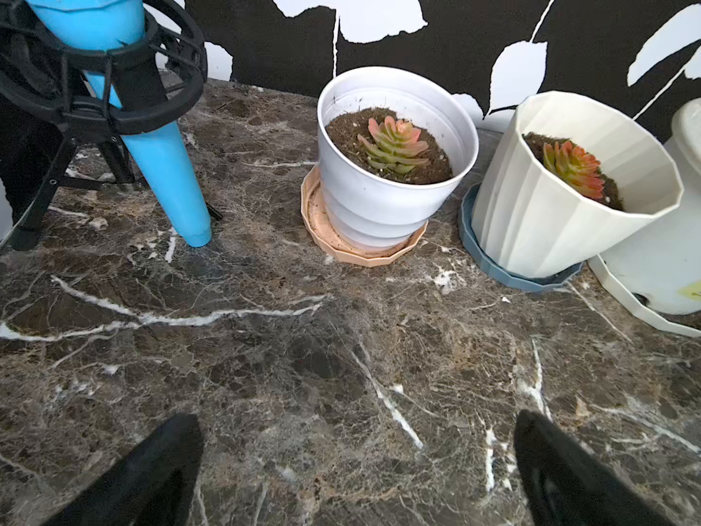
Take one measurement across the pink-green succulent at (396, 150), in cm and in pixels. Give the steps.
True size ≈ 5.1 cm
Edges: (384, 119), (406, 174)
Size in the image = √((406 − 384)² + (174 − 119)²) = 59 px
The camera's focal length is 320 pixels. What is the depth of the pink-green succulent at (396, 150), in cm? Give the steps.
Distance = focal length × true size / size in the image = 320 × 5.1 / 59 = 27.7 cm
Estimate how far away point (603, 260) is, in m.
0.339
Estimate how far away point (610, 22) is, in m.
0.388
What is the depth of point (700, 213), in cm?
25.6
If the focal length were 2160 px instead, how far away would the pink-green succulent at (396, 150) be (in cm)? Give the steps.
Distance = focal length × true size / size in the image = 2160 × 5.1 / 59 = 186.7 cm
